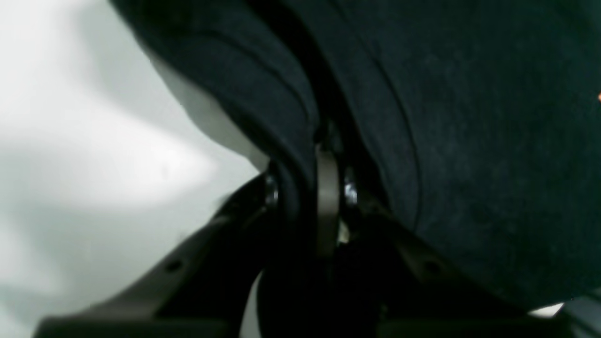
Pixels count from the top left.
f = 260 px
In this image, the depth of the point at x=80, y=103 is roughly 4.8 inches.
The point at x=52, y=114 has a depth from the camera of 4.8 inches.
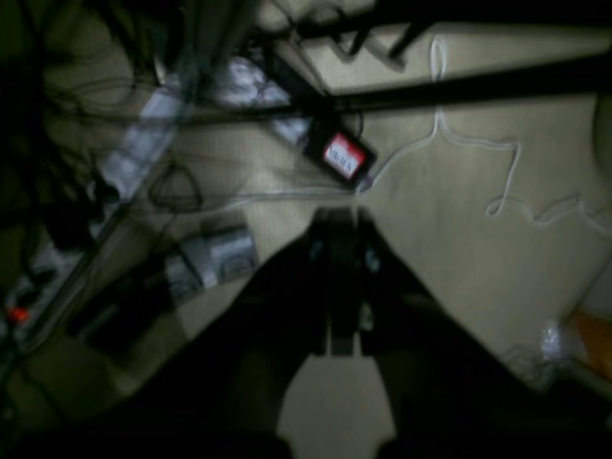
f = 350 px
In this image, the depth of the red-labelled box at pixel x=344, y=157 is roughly 26.9 inches.
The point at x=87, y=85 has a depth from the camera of 23.8 inches.
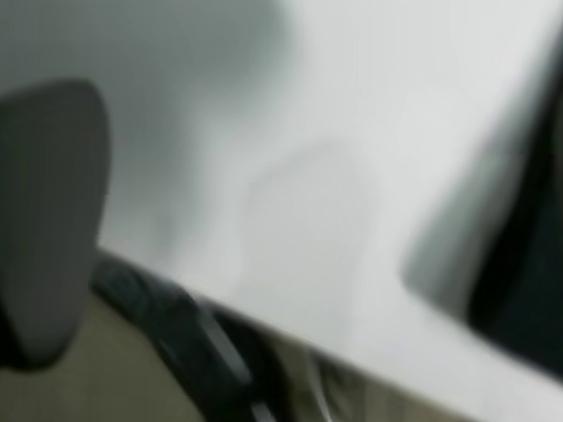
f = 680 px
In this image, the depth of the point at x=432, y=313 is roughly 7.9 inches.
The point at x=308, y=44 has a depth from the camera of 7.4 inches.
